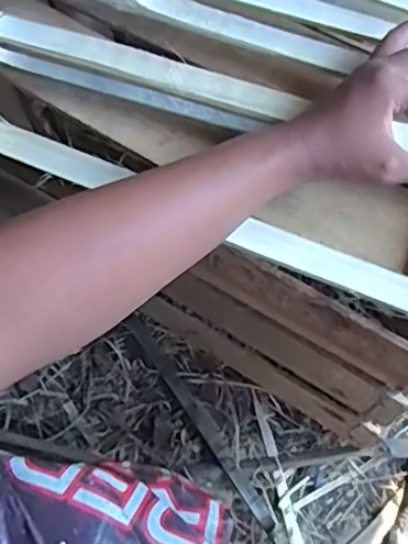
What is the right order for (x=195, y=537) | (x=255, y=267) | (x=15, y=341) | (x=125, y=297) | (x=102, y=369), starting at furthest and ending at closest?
(x=102, y=369) > (x=195, y=537) > (x=255, y=267) > (x=125, y=297) > (x=15, y=341)

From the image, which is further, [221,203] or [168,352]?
[168,352]

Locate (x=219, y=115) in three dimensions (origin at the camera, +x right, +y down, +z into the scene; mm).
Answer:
(13, -132, 526)

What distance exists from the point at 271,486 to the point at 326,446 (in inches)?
3.16

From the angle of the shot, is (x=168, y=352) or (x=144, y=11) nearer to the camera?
(x=144, y=11)

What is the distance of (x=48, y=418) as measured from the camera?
80.6 cm

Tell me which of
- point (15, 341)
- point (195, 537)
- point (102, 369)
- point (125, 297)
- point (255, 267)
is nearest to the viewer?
point (15, 341)

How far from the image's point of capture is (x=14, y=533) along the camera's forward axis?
54.5 centimetres

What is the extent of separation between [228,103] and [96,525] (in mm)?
357

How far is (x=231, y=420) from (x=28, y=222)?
484 millimetres

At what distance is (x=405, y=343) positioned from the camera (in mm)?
475

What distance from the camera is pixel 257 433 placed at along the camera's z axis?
0.81m

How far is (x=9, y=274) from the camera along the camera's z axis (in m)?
0.38

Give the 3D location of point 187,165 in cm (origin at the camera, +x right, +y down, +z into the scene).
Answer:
(-1.1, -7.5, 43.9)

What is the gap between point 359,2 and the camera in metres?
0.56

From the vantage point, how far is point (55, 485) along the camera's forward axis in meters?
0.56

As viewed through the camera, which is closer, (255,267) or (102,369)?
(255,267)

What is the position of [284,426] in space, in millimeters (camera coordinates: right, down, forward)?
(99, 185, 811)

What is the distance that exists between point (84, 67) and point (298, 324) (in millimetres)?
289

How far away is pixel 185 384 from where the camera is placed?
2.714 ft

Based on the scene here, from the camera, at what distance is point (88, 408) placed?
814mm

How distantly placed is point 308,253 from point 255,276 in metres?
0.06

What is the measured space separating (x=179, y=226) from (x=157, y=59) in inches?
7.32
